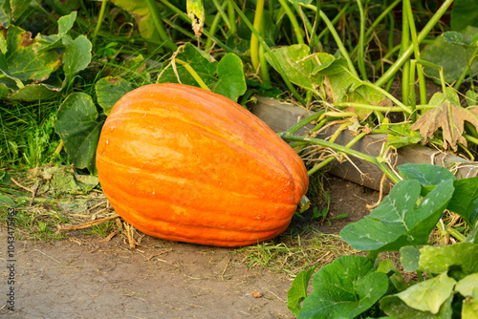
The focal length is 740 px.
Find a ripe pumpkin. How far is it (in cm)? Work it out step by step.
Location: (198, 167)
Opposite edges: (102, 133), (295, 203)
Size in the image = √((295 - 102)² + (203 - 133)²) = 205 px
True size ≈ 48.1 cm
Depth = focal length × true size / size in the image = 740 × 48.1 / 205 = 173.6 cm
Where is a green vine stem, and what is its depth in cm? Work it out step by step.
Location: (344, 151)
Opposite edges: (279, 134), (400, 178)
Size in the image = √((400 - 279)² + (178 - 134)²) = 129 px
True size ≈ 29.8 cm
Depth = focal length × true size / size in the image = 740 × 29.8 / 129 = 170.9 cm
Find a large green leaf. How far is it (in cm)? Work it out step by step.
Location: (400, 218)
Opposite edges: (350, 244), (452, 190)
Size in the image = √((452 - 350)² + (244 - 190)²) = 115 px
True size ≈ 21.8 cm
Depth = focal length × true size / size in the image = 740 × 21.8 / 115 = 140.3 cm
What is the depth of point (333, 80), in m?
2.06
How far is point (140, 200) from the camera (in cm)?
173.4
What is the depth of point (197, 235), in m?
1.76
